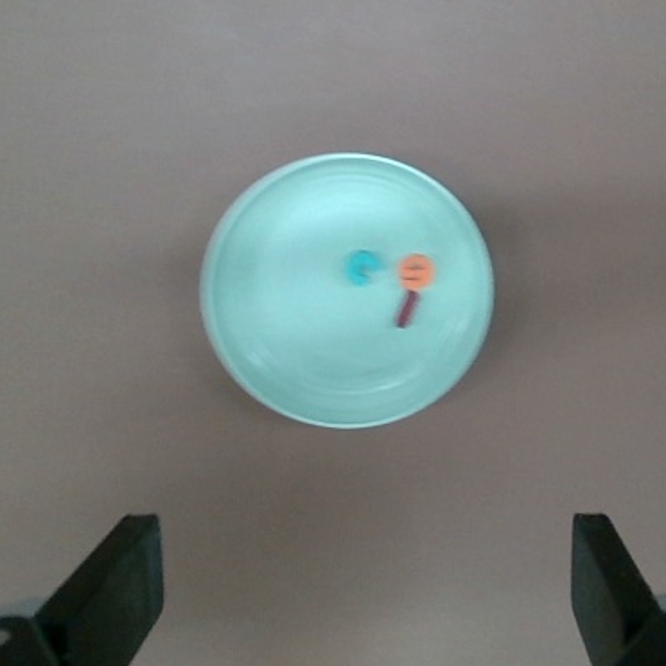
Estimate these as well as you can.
fingers to the green plate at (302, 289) forward along the tool axis: 0.335 m
gripper aim correction toward the green plate: 0.069 m left and 0.016 m up
